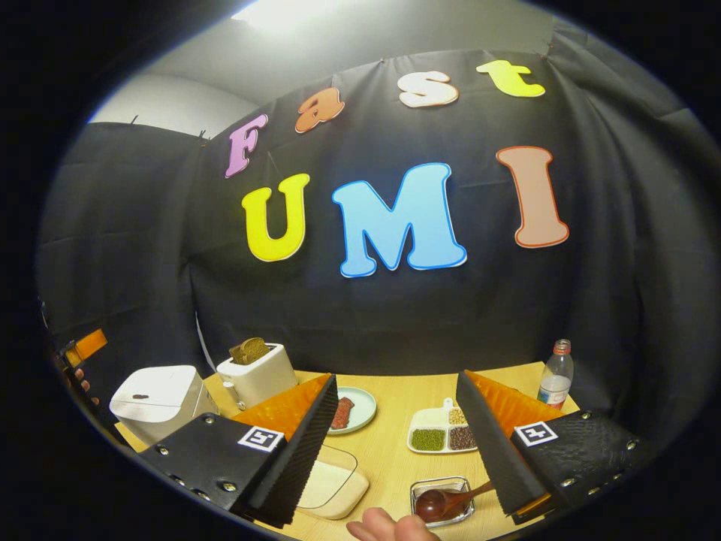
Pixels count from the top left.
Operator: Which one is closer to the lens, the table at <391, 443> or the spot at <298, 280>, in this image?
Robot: Looks like the table at <391, 443>.
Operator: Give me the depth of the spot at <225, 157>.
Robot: Approximately 93.2 centimeters.
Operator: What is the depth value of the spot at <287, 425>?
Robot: I'd estimate 8.3 centimeters.
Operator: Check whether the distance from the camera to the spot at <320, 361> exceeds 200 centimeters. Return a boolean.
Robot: false
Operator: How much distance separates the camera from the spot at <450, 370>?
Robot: Approximately 60.3 centimeters.
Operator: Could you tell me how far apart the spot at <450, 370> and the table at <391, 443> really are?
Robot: The distance is about 31.4 centimeters.
